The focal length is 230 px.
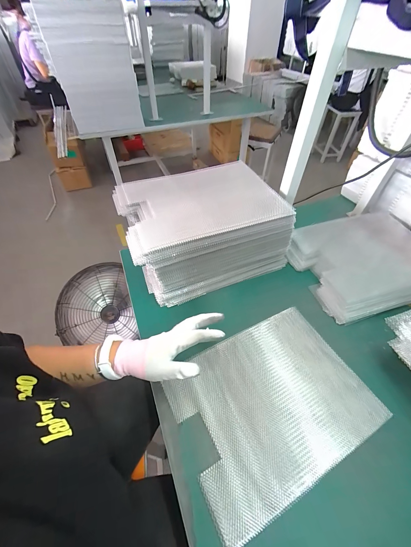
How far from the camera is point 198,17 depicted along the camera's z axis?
1052 mm

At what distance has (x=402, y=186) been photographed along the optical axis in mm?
653

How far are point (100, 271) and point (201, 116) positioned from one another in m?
1.078

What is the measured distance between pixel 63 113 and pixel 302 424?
2679mm

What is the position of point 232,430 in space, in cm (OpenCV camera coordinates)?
(4.4, 26.2, 38.9)

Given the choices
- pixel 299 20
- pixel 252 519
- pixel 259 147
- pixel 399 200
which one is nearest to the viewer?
pixel 252 519

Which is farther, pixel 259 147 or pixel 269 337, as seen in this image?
pixel 259 147

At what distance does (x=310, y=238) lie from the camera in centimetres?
62.0

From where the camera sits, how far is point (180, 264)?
46.9cm

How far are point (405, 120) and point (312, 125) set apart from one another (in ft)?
1.222

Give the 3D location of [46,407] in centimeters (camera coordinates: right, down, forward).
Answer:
(-17.1, 14.5, 25.0)

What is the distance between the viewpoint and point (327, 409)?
16.02 inches

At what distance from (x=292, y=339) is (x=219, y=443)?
23.3 cm

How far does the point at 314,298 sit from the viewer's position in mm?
555

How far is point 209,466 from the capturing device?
35.6 cm

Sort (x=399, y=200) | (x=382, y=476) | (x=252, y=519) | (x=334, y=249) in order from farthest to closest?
(x=399, y=200) > (x=334, y=249) > (x=382, y=476) > (x=252, y=519)

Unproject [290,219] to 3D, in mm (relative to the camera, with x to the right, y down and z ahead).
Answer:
(183, -116, 508)

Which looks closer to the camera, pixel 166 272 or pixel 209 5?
pixel 166 272

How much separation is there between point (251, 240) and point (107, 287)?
2.527ft

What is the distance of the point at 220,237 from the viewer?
18.43 inches

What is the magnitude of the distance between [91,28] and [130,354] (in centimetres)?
137.4

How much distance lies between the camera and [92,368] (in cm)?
36.7

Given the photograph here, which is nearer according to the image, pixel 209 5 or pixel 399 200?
pixel 399 200
